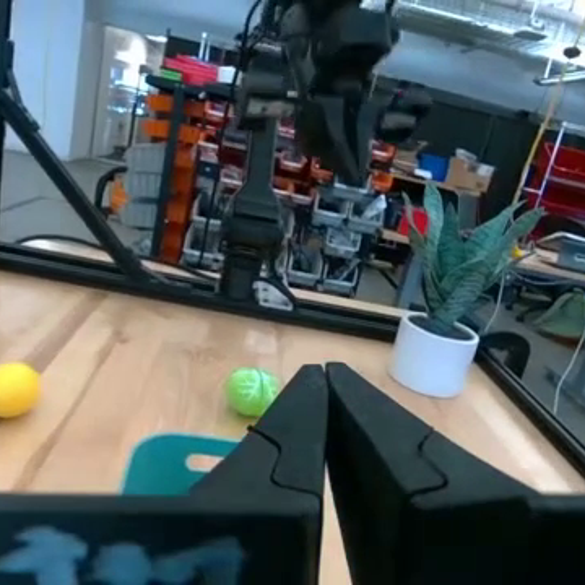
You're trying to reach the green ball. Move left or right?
left

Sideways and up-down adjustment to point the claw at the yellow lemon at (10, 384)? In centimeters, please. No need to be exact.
20 to the left, 14 down

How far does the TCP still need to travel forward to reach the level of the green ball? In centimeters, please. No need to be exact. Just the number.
30

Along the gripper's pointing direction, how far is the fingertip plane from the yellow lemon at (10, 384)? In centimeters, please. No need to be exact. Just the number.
24

